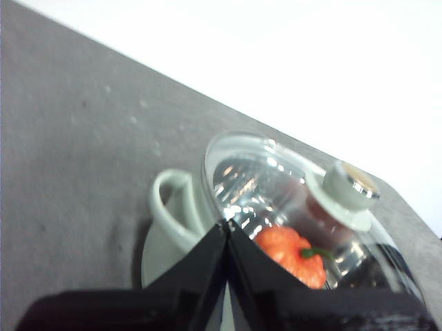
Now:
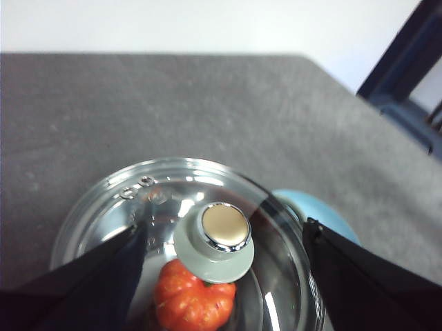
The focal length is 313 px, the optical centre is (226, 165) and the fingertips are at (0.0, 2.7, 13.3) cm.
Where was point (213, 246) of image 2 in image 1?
[350, 183]
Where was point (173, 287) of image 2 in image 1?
[274, 238]
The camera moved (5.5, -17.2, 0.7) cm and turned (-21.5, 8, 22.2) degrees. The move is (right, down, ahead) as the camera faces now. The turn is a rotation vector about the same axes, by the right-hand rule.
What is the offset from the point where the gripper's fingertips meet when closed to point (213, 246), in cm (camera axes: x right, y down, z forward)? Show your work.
In image 1: (350, 183)
Lens distortion: small
Without the rotation = (350, 183) rotated by (21.5, -8, -22.2) degrees = (284, 24)
Parallax in y = 24 - 246 = -222 px
Pixels from centre = 24 - 165 = -141 px
Depth = (focal length * move down - pixels from centre * move ahead) / parallax = (313 * (-17.2) - (-141) * 0.7) / (-222) = (-5383.6 - (-98.7)) / (-222) = -5284.9 / (-222) = 23.8 cm
Right of the camera = (x - centre x) * depth / focal length = (213 - 226) * 23.8 / 313 = -1.0 cm
Down from the camera = (y - centre y) * depth / focal length = (246 - 165) * 23.8 / 313 = 6.2 cm
From the fingertips = (right, down, depth) - fingertips = (-1.0, 6.2, 23.8) - (0.0, 2.7, 13.3) = (-1.0, 3.5, 10.5) cm
Would closing now pinch that exact spot? no
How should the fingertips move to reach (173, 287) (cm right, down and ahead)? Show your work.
In image 1: (274, 238)
Lens distortion: small
Without the rotation = (274, 238) rotated by (21.5, -8, -22.2) degrees = (231, 107)
Parallax in y = 107 - 287 = -180 px
Pixels from centre = 107 - 165 = -58 px
Depth = (focal length * move down - pixels from centre * move ahead) / parallax = (313 * (-17.2) - (-58) * 0.7) / (-180) = (-5383.6 - (-40.6)) / (-180) = -5343 / (-180) = 29.7 cm
Right of the camera = (x - centre x) * depth / focal length = (173 - 226) * 29.7 / 313 = -5.0 cm
Down from the camera = (y - centre y) * depth / focal length = (287 - 165) * 29.7 / 313 = 11.6 cm
From the fingertips = (right, down, depth) - fingertips = (-5.0, 11.6, 29.7) - (0.0, 2.7, 13.3) = (-5.0, 8.9, 16.4) cm
Would closing now pinch that exact spot? no
